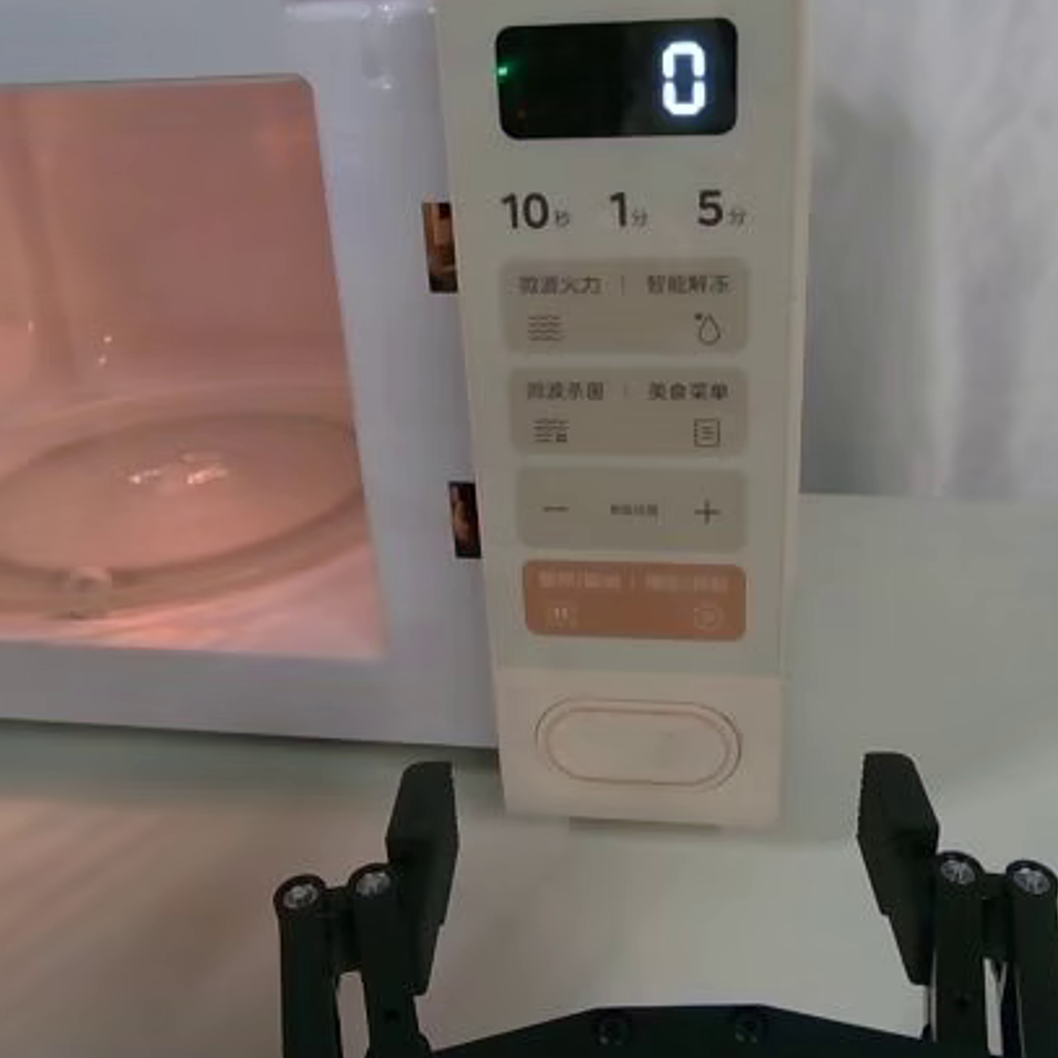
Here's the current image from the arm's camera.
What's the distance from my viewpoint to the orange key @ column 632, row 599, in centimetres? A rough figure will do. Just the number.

27

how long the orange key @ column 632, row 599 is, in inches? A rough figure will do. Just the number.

2

